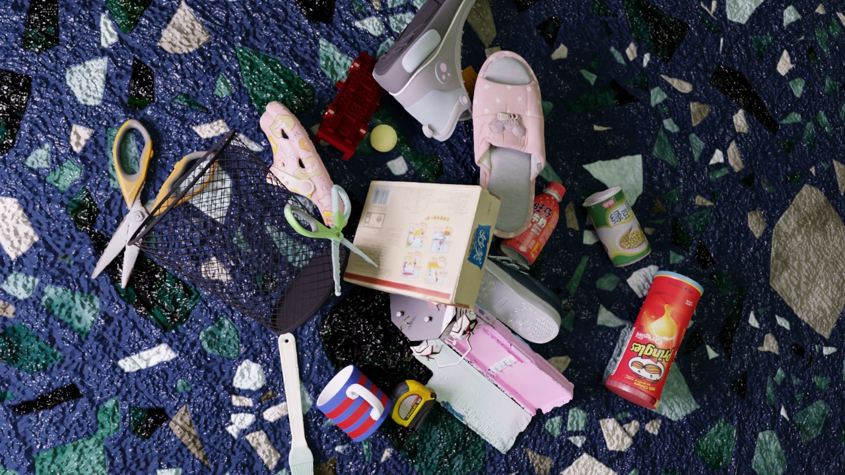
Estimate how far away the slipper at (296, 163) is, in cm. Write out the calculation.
Edge pixels: (267, 104), (331, 225)
Actual size parallel to the image plane ≈ 18.9 cm
Apparent size = sqrt((331 - 267)^2 + (225 - 104)^2) = 137 px
Focal length ≈ 610 px
Distance = focal length * actual size / apparent size = 610 * 18.9 / 137 = 84.2 cm
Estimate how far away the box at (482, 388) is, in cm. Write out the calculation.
Edge pixels: (456, 310), (566, 404)
Actual size parallel to the image plane ≈ 22.1 cm
Apparent size = sqrt((566 - 456)^2 + (404 - 310)^2) = 145 px
Distance = focal length * actual size / apparent size = 610 * 22.1 / 145 = 93.0 cm
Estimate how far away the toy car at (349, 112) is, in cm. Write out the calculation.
Edge pixels: (373, 58), (334, 147)
Actual size parallel to the image plane ≈ 14.0 cm
Apparent size = sqrt((373 - 334)^2 + (147 - 58)^2) = 97 px
Distance = focal length * actual size / apparent size = 610 * 14.0 / 97 = 88.0 cm
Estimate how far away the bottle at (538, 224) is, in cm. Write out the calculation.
Edge pixels: (564, 188), (511, 260)
Actual size parallel to the image plane ≈ 14.2 cm
Apparent size = sqrt((564 - 511)^2 + (260 - 188)^2) = 89 px
Distance = focal length * actual size / apparent size = 610 * 14.2 / 89 = 97.3 cm
